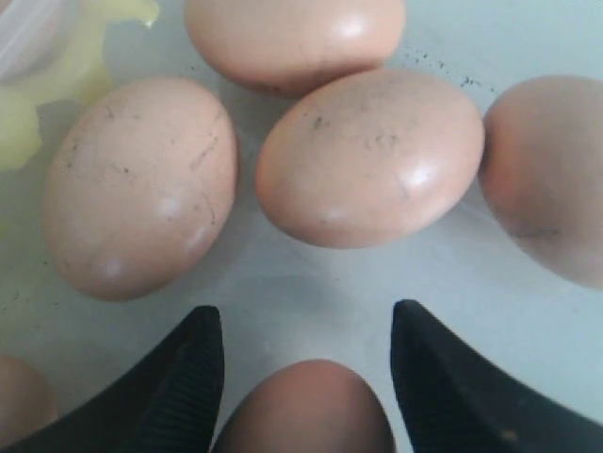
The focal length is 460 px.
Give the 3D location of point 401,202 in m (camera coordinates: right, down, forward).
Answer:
(0.022, -0.001, 0.101)

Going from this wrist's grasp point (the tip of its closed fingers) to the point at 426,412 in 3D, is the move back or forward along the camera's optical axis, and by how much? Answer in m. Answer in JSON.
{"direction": "back", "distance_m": 0.026}

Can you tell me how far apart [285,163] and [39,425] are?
0.268ft

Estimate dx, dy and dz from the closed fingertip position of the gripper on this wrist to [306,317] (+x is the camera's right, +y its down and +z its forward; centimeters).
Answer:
(0.0, -0.1, 1.7)

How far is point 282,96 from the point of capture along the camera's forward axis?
0.432 feet

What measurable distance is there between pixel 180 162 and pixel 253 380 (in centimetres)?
6.9

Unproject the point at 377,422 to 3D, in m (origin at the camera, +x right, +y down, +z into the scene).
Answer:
(0.015, 0.042, 0.091)

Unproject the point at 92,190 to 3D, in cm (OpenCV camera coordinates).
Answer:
(-4.4, -0.4, 10.0)

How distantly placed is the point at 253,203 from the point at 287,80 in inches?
1.59

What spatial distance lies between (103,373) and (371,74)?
111 millimetres

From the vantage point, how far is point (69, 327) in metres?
0.14

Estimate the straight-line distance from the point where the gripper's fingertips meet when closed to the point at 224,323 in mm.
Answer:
29

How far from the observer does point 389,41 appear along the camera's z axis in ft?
0.38

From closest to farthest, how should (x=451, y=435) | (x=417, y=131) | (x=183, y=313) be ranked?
(x=451, y=435), (x=417, y=131), (x=183, y=313)

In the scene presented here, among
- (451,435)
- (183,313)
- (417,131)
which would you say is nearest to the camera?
(451,435)

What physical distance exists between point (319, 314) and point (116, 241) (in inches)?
2.52

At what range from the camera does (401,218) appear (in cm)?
10.3

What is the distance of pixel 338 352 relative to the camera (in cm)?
13.6

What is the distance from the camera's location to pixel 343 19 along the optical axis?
0.358 feet

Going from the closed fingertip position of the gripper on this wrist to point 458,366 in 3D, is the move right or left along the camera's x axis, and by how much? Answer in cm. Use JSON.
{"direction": "right", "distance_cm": 2.7}

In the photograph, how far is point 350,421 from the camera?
0.09 metres

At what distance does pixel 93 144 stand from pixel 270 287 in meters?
0.06

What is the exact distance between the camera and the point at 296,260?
14.0cm

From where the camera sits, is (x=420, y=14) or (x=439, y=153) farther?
(x=420, y=14)

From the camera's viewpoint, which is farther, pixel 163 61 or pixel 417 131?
pixel 163 61

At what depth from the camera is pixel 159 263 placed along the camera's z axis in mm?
102

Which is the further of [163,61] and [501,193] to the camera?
[163,61]
